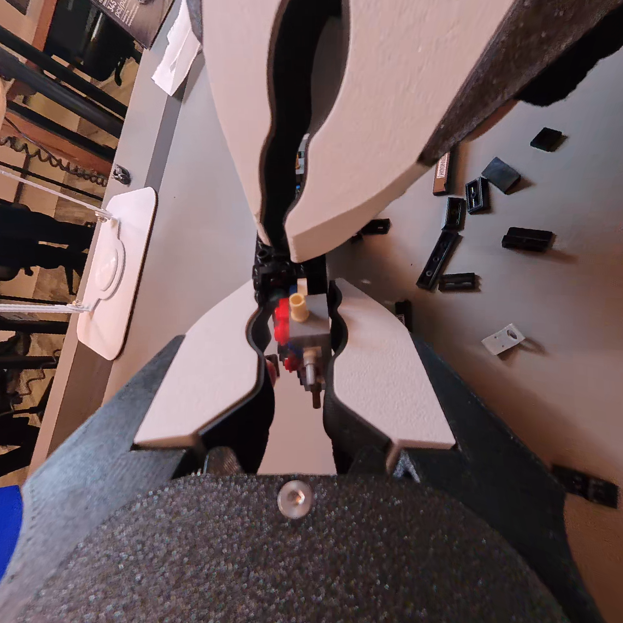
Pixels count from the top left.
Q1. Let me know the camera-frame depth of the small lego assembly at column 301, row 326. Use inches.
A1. Maybe 3.6 inches.

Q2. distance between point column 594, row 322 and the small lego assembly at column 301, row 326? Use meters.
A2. Close to 0.118 meters.

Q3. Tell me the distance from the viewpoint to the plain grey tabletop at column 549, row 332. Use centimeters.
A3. Approximately 12.5 centimeters.

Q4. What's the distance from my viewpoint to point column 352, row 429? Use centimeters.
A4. Somewhere near 6.9 centimeters.

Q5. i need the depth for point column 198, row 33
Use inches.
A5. It's 2.5 inches away.

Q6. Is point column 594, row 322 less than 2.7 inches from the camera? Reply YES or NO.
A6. NO.

